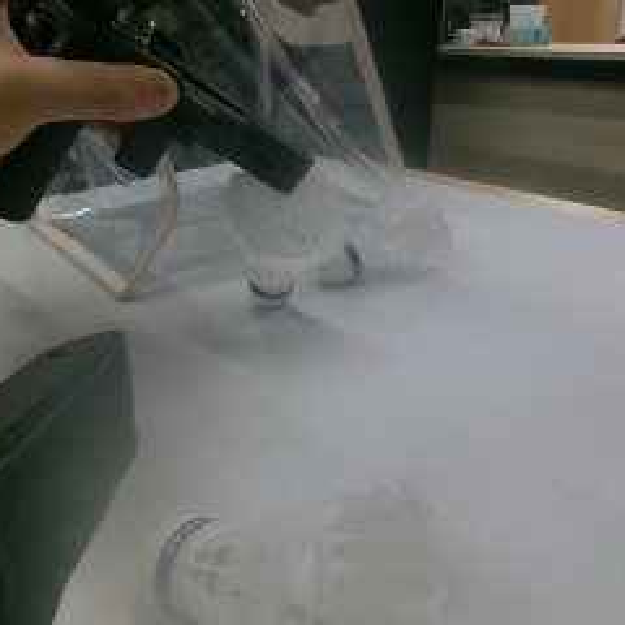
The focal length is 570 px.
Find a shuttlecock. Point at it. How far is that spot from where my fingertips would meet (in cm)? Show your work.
Where the fingertips would meet: pixel (398, 344), depth ~ 11.2 cm
Shuttlecock: pixel (332, 563), depth ~ 17.1 cm
Ahead = object depth - fingertip depth = 17.1 - 11.2 = 5.9 cm
Right of the fingertips ~ -1.5 cm
Down from the fingertips ~ 7.0 cm
Straight-line distance = sqrt(ahead**2 + right**2 + down**2) = sqrt(5.9**2 + (-1.5)**2 + 7.0**2) = 9.3 cm
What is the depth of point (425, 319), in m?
0.312
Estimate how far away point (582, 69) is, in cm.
143.2
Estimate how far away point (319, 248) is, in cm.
30.8
